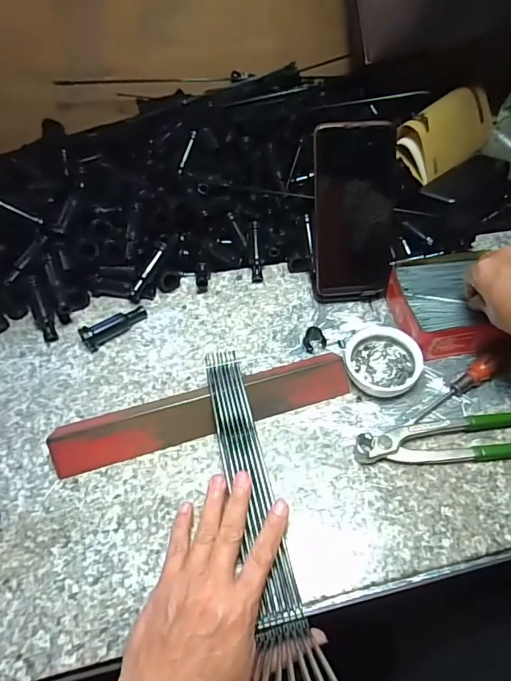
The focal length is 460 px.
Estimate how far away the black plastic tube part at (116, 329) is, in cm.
47.0
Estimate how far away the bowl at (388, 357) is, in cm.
44.9
